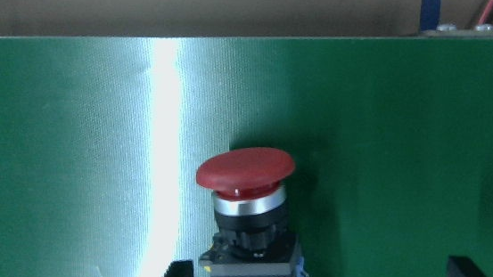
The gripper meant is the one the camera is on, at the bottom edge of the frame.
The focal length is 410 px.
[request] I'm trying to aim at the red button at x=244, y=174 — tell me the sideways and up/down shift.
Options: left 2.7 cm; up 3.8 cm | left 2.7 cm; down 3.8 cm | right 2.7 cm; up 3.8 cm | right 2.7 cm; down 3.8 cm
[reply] left 2.7 cm; up 3.8 cm
